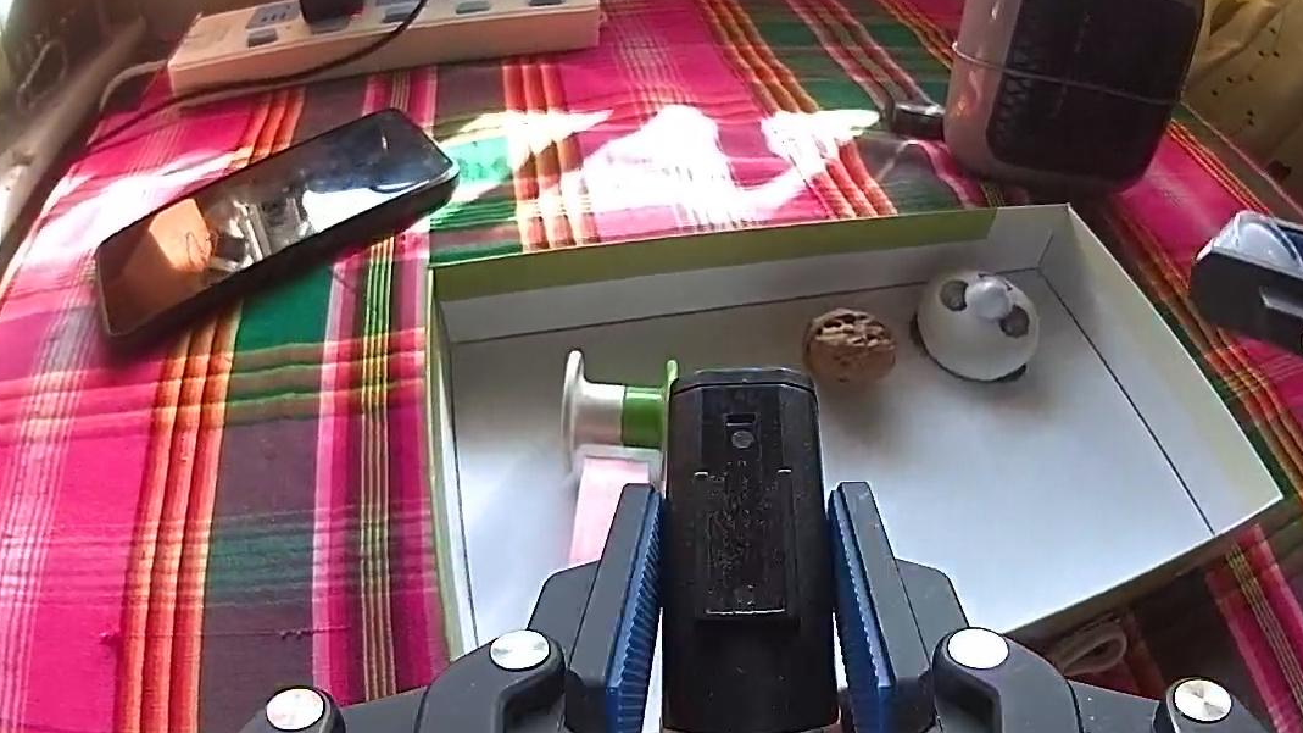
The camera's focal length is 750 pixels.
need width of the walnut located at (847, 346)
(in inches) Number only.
1.1
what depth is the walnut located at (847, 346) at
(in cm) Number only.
22.6
